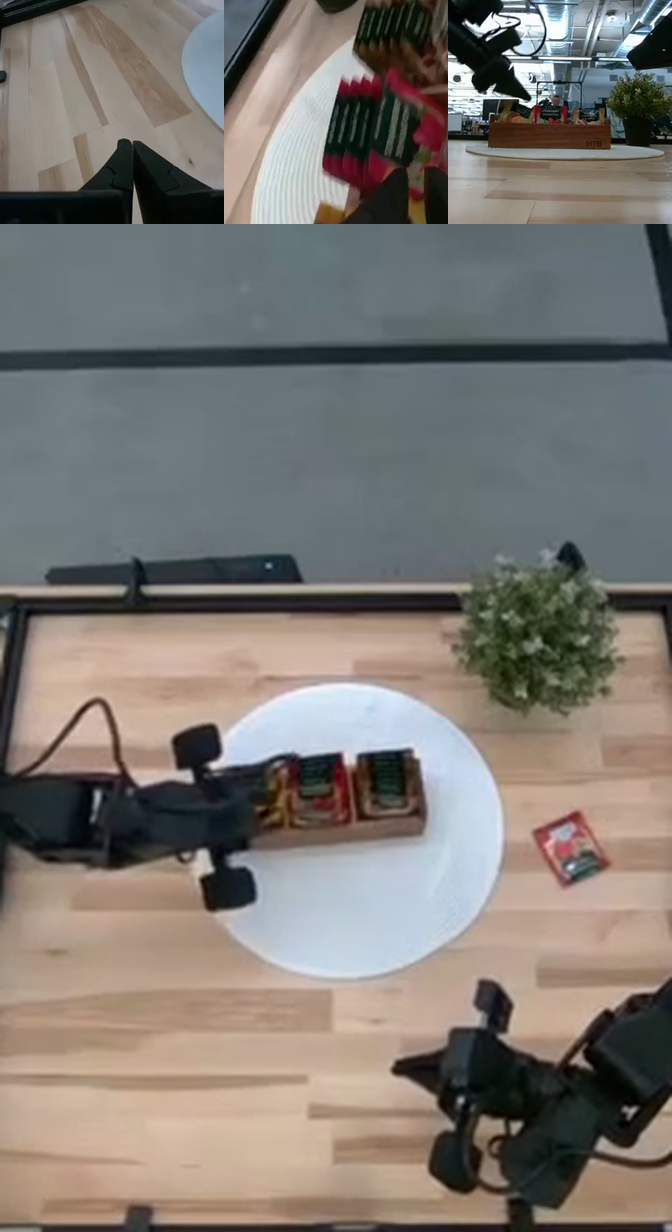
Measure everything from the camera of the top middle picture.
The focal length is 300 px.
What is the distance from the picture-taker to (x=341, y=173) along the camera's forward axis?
0.517ft

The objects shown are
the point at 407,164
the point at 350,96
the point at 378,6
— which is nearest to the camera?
the point at 407,164

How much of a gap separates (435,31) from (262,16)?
362 millimetres

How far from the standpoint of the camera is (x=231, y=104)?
41.8 centimetres

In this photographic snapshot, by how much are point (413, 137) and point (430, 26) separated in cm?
8.4

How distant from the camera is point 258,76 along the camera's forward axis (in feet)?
1.396

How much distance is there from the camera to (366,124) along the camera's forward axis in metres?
0.165

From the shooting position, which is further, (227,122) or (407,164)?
(227,122)

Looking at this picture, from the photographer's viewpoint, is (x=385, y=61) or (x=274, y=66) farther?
(x=274, y=66)

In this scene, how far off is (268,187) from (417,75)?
0.183m

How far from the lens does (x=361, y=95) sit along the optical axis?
17.9 centimetres

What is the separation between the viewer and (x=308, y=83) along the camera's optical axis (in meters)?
0.358

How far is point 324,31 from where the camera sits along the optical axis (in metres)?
0.408

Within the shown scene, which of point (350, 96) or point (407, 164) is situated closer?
point (407, 164)

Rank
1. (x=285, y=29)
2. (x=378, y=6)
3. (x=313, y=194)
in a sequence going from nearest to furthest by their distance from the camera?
(x=378, y=6)
(x=313, y=194)
(x=285, y=29)

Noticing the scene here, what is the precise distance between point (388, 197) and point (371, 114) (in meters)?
0.095

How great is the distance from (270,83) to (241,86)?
5.3 cm

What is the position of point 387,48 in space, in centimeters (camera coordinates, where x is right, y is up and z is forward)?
(3.4, 4.1, 19.4)

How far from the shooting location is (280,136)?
0.330m

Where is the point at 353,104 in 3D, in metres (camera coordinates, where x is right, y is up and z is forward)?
(0.011, 0.004, 0.177)

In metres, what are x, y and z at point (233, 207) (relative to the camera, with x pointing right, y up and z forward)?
(-0.098, -0.093, 0.304)

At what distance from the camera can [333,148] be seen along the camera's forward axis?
0.541 feet

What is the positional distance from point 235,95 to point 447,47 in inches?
12.39
